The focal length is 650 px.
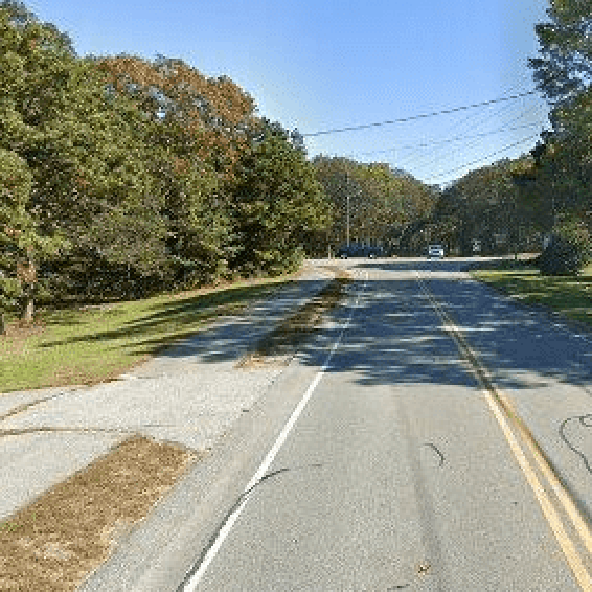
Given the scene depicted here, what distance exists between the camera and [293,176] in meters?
43.8

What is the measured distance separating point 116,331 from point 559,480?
19.9 metres

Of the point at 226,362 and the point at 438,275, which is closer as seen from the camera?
the point at 226,362

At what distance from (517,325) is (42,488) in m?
14.8

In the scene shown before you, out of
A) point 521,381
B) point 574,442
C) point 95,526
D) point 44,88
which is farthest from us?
point 44,88

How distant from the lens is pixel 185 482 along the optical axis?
799 centimetres

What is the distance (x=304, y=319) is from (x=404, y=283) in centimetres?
1381

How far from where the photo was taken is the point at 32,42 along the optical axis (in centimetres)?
2364

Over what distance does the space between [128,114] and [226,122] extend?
9436mm

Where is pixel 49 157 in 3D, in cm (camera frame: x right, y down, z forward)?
(-842, -503, 2517)

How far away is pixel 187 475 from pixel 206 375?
20.2 ft

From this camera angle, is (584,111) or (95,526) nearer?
(95,526)

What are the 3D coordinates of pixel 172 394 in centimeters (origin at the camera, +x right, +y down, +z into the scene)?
(-209, 174, 1274)

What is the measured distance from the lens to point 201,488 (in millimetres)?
7701

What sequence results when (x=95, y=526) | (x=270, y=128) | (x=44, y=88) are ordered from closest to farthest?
(x=95, y=526)
(x=44, y=88)
(x=270, y=128)

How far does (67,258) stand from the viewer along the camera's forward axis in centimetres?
3642

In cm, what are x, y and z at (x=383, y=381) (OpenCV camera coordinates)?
(174, 160, 1237)

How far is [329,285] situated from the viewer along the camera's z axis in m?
33.6

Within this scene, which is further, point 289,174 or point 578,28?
point 289,174

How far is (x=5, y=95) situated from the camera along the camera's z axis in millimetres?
22274

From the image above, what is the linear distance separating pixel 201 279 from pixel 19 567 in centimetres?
3446

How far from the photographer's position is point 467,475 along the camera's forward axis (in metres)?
7.17

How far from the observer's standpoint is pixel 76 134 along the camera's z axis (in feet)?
83.2
